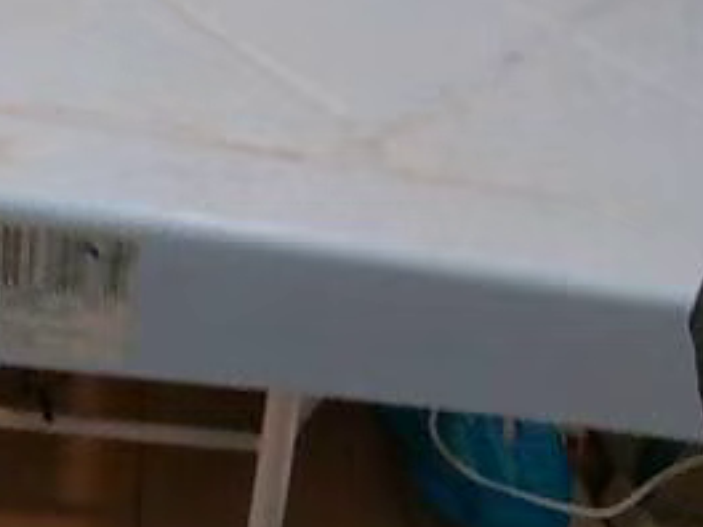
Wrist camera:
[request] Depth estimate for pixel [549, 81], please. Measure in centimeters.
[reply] 30.8
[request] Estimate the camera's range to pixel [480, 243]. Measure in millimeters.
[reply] 230
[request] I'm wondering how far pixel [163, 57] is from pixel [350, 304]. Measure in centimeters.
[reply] 8.3
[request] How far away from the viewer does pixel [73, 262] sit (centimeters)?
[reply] 21.0
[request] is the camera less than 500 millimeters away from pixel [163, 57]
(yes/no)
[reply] yes
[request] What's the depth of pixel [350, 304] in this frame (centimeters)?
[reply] 22.6
